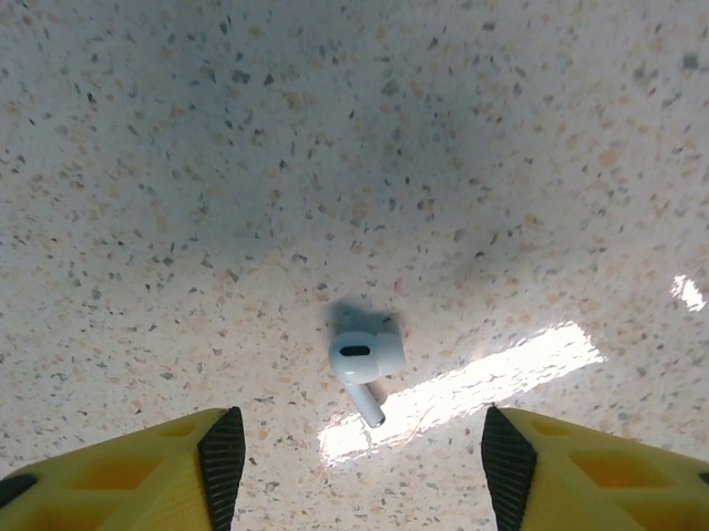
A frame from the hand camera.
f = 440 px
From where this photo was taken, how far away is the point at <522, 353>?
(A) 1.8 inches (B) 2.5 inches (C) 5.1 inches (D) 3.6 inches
(C) 5.1 inches
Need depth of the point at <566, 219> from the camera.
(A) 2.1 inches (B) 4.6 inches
(B) 4.6 inches
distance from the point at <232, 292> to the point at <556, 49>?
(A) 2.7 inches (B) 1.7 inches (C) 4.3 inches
(C) 4.3 inches
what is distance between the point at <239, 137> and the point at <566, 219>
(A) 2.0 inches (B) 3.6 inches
(B) 3.6 inches
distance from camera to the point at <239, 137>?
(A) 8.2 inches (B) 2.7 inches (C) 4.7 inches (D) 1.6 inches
(C) 4.7 inches
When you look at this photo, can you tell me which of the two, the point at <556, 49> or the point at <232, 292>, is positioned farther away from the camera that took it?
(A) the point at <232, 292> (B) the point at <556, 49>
(A) the point at <232, 292>
